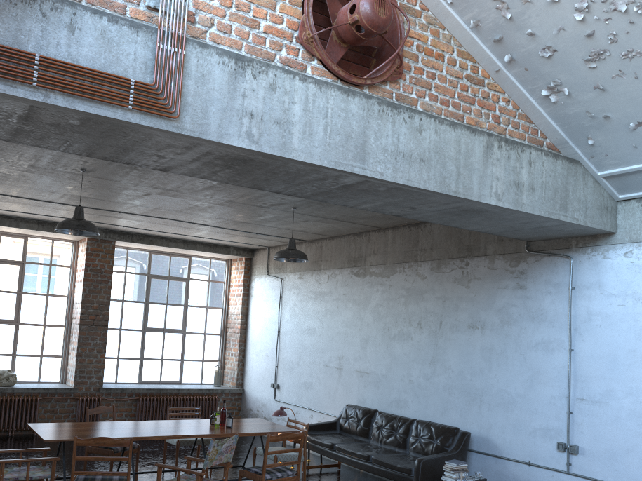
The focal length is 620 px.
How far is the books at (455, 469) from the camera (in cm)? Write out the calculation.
Opposite edges: (443, 468), (467, 467)
True size ≈ 28.0 cm
Size in the image = √((467 − 443)² + (468 − 467)²) = 24 px
Depth = focal length × true size ÷ size in the image = 620 × 28.0 ÷ 24 = 723.3 cm
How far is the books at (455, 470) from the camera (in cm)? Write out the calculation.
Opposite edges: (443, 470), (468, 470)
True size ≈ 29.5 cm
Size in the image = 468 − 443 = 25 px
Depth = focal length × true size ÷ size in the image = 620 × 29.5 ÷ 25 = 731.6 cm
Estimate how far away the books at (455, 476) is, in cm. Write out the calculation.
Opposite edges: (443, 475), (467, 476)
True size ≈ 27.9 cm
Size in the image = √((467 − 443)² + (476 − 475)²) = 24 px
Depth = focal length × true size ÷ size in the image = 620 × 27.9 ÷ 24 = 720.8 cm
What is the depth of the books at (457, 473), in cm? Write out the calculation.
Opposite edges: (443, 473), (467, 474)
True size ≈ 27.2 cm
Size in the image = √((467 − 443)² + (474 − 473)²) = 24 px
Depth = focal length × true size ÷ size in the image = 620 × 27.2 ÷ 24 = 702.7 cm
